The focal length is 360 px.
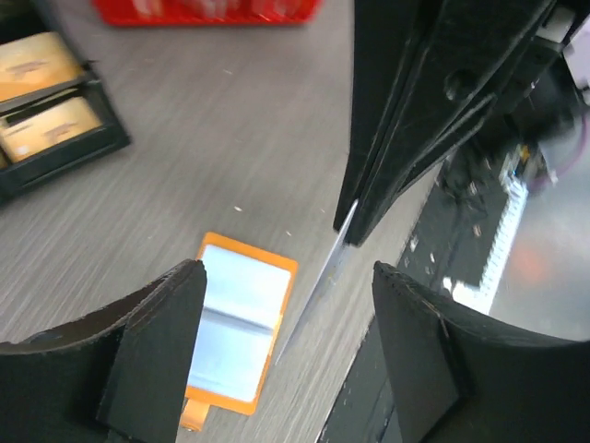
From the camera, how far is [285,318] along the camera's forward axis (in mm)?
382

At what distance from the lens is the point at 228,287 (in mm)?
368

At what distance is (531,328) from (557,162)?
0.244 m

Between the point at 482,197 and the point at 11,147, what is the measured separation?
1.760 feet

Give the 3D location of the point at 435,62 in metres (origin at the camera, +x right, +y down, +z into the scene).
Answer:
(0.038, -0.044, 0.098)

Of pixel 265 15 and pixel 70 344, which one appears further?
pixel 265 15

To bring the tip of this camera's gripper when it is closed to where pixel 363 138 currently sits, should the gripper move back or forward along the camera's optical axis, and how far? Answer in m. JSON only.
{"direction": "back", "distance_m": 0.023}

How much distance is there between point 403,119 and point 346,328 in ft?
1.038

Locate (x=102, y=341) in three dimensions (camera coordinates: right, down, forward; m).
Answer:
(-0.036, 0.022, 0.066)

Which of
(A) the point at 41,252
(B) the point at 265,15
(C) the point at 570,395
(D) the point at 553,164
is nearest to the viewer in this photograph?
(C) the point at 570,395

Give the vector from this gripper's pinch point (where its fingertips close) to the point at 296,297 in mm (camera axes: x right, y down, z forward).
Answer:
(4, 61, 240)

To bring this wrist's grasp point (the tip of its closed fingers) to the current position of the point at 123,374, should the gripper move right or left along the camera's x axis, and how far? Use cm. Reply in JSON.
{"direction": "left", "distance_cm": 3.1}

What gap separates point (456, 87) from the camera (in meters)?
0.101

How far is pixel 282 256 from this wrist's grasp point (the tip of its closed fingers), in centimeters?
24.9

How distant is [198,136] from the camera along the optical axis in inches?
16.12

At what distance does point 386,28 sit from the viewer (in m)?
0.100

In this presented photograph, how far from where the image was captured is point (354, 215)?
144 millimetres

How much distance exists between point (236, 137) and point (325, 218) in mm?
139

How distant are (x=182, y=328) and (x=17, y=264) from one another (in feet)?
1.068

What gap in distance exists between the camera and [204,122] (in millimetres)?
415

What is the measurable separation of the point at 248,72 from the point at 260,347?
320 millimetres

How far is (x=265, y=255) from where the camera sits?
38.8 cm

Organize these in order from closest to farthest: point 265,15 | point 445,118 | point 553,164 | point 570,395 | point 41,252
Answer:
point 570,395 → point 445,118 → point 41,252 → point 265,15 → point 553,164

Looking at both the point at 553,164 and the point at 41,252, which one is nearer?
the point at 41,252

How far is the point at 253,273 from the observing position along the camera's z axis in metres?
0.377

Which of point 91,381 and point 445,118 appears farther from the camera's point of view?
point 445,118

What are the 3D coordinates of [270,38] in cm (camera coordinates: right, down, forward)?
(-3.3, -23.7, 46.2)
